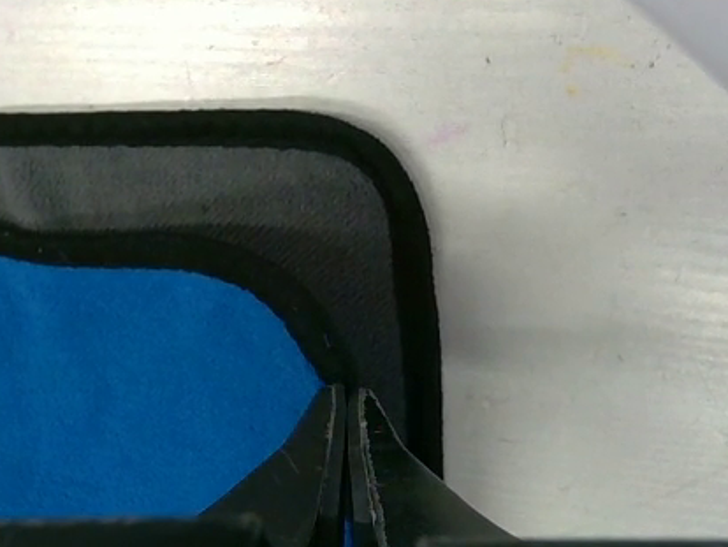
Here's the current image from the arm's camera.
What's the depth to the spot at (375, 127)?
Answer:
Roughly 17.7 cm.
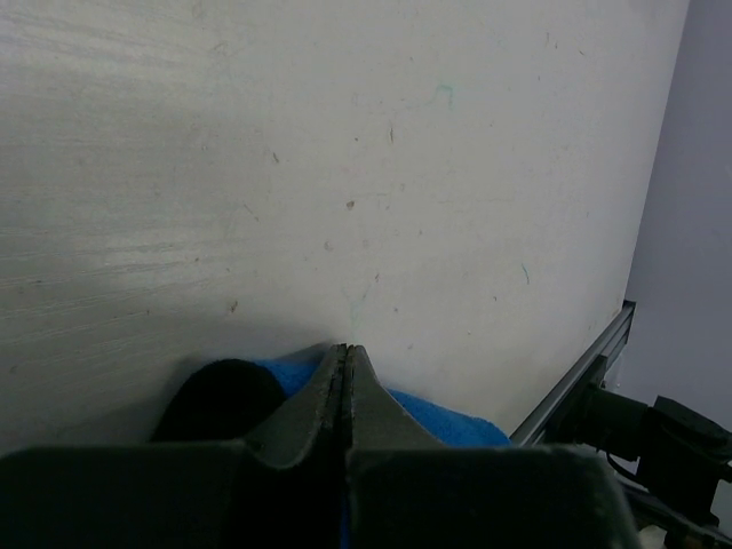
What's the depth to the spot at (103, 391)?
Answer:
Roughly 9.4 cm.
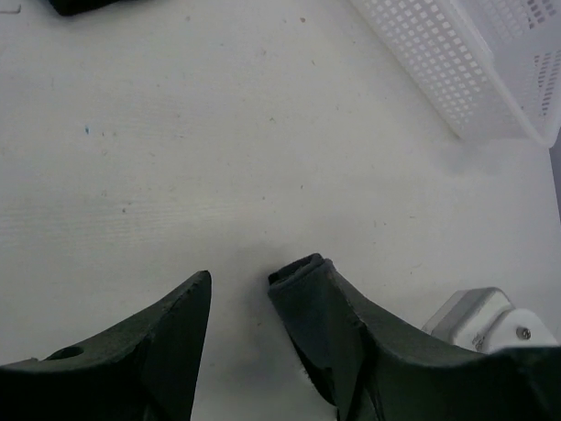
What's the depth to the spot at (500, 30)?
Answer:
Roughly 54.2 cm.
